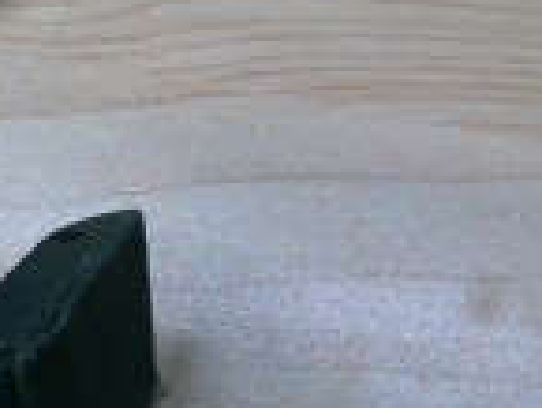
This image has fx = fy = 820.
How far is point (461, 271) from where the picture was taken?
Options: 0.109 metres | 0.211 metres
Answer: 0.109 metres
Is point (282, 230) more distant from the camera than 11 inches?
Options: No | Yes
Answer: No
